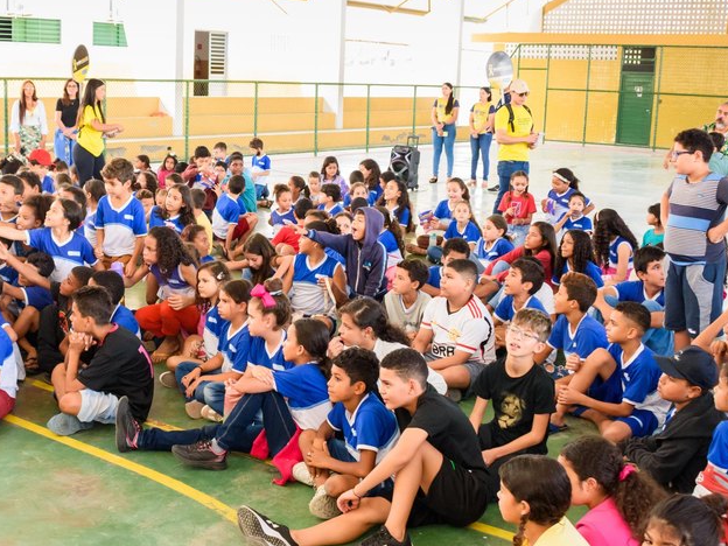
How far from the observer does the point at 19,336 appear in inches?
251

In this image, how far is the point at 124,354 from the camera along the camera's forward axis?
531 cm

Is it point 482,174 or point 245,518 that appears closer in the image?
point 245,518

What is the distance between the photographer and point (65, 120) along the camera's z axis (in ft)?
36.1

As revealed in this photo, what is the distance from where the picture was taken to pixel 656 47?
2678 centimetres

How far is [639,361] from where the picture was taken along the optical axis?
5336 millimetres

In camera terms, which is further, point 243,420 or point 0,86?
point 0,86

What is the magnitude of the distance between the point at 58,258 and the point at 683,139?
423cm

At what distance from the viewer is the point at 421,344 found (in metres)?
6.03

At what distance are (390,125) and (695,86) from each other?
8227mm

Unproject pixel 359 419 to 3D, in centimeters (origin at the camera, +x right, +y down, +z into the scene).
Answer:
(-2, 67, 445)

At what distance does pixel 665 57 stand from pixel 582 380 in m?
23.4

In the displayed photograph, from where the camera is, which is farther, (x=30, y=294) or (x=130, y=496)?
(x=30, y=294)

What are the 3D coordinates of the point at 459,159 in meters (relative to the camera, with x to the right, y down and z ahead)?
(2.11, -2.56, 21.92)

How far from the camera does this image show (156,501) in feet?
15.0

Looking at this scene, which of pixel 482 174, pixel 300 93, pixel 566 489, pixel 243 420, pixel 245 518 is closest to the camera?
pixel 566 489

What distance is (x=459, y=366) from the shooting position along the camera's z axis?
605 centimetres

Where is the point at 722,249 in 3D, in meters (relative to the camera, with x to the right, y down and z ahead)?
(2.23, -0.15, 6.29)

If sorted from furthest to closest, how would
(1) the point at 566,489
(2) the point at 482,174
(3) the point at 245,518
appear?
(2) the point at 482,174 → (3) the point at 245,518 → (1) the point at 566,489

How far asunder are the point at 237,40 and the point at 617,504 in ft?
74.6

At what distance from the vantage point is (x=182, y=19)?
21.0 meters

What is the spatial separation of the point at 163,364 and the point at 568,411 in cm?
271

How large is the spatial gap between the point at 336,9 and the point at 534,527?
75.9 feet
